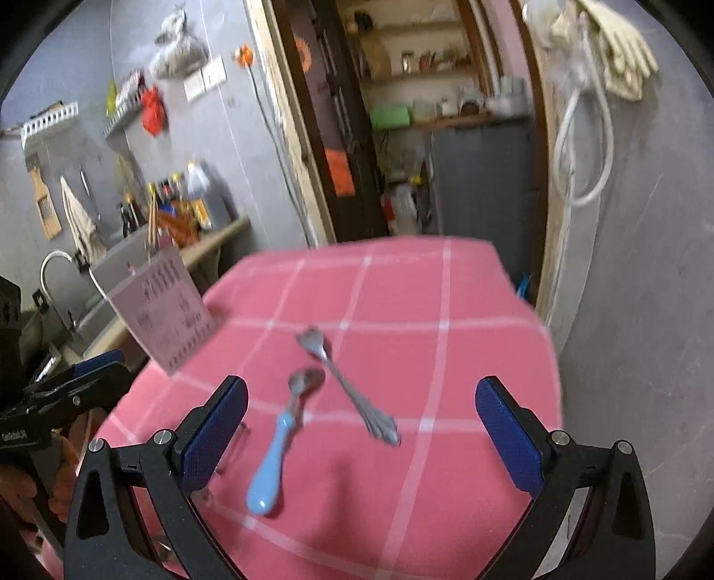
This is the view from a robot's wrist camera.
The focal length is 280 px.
When you look at this picture and think about how far things are from the camera, which would you say is nearer, the point at [140, 339] or the point at [279, 477]? -> point at [279, 477]
Report the depth difference of the point at [302, 136] with respect to the point at [332, 416]. Answer in cm. -> 45.7
How far off is the point at [198, 214] from whoever took this picture? Answer in cm. -> 73.9
Which object has the greater depth, the point at [451, 236] or the point at [458, 520]? -> point at [451, 236]
